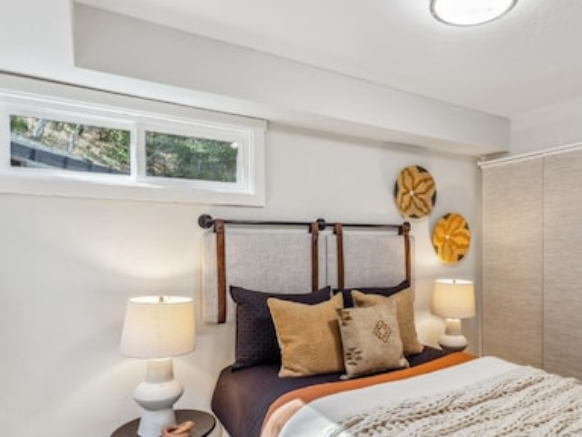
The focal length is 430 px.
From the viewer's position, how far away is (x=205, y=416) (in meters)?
2.32

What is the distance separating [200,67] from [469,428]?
2084mm

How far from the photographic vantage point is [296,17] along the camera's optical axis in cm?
208

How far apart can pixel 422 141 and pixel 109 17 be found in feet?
6.81

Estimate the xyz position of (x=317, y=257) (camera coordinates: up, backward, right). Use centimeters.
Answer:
(-26, -290, 19)

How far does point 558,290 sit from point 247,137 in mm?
2429

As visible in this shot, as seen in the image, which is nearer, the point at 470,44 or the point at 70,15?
the point at 70,15

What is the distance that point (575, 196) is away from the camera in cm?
277

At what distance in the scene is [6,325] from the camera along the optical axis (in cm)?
227

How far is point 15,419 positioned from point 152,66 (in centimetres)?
180

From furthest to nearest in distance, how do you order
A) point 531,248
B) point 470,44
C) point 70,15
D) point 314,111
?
point 531,248 > point 314,111 > point 470,44 > point 70,15

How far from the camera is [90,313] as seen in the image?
2.40m

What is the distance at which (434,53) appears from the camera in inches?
91.3

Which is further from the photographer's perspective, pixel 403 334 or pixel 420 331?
pixel 420 331

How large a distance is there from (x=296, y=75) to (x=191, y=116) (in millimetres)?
650

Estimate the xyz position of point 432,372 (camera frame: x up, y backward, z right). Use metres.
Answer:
(-0.79, -2.08, 0.73)

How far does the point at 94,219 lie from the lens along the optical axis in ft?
8.04

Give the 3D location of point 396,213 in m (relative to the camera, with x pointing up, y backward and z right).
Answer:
(0.04, -3.29, 0.84)

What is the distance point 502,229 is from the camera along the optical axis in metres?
3.34

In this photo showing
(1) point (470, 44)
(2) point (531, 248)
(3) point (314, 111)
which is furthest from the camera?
(2) point (531, 248)

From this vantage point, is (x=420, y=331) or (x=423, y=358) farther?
(x=420, y=331)

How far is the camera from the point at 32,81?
235 centimetres

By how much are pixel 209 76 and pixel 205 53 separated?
0.11 meters
